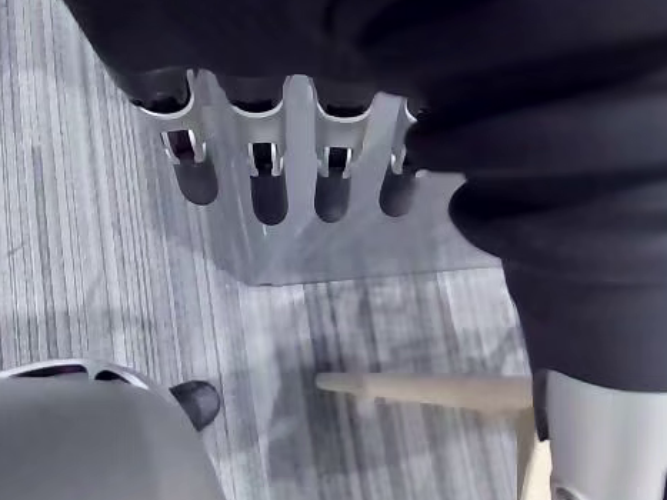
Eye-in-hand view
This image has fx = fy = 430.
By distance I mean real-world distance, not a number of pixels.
point column 352, row 275 ↔ point column 407, row 310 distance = 106 mm
point column 133, row 10 ↔ point column 300, row 425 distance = 598 mm
point column 147, row 17 ↔ point column 609, row 397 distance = 101 mm
camera distance point column 407, row 310 minus point column 133, row 10 = 604 mm
